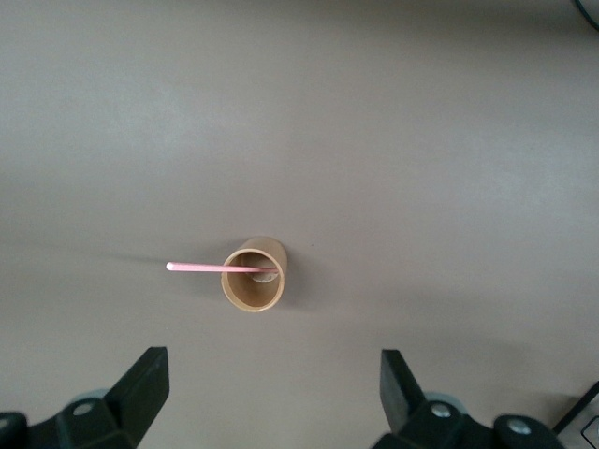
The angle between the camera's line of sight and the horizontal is 83°.
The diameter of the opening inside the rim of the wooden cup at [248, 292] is 73 mm.
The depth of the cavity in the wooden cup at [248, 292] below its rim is 115 mm.
